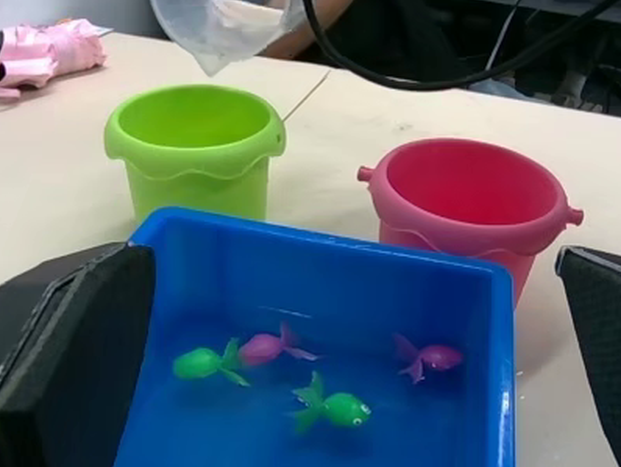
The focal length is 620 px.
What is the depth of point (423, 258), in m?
0.31
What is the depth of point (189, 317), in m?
0.35
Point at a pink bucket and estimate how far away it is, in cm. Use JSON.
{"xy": [468, 199], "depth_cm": 41.1}
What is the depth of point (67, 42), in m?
0.68
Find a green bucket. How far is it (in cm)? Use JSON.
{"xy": [211, 169], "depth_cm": 37.3}
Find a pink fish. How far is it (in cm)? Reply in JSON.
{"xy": [437, 356], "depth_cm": 32.3}
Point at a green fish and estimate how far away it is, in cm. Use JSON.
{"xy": [197, 364], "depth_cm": 31.8}
